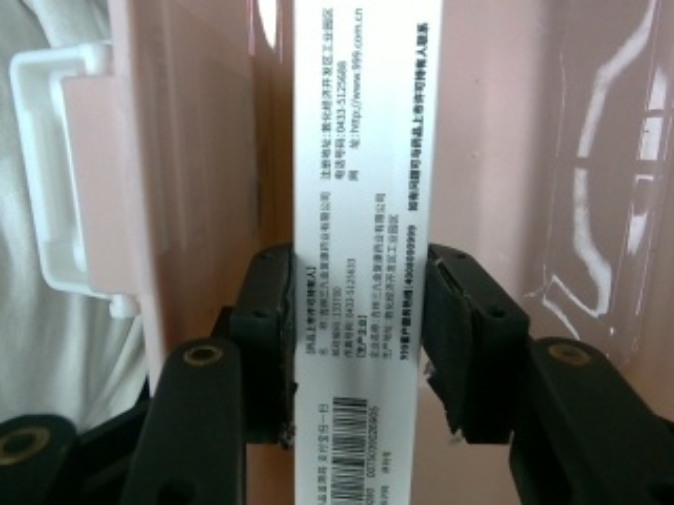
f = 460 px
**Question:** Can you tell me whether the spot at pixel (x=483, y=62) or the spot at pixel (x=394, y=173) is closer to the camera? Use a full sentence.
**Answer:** In the depth comparison of the spot at pixel (x=483, y=62) and the spot at pixel (x=394, y=173), the closer one is the spot at pixel (x=394, y=173).

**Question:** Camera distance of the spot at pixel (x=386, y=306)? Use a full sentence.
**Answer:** The distance between the camera and the spot at pixel (x=386, y=306) comes out to 3.4in.

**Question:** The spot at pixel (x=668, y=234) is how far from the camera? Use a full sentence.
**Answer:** The depth of the spot at pixel (x=668, y=234) is 7.3in.

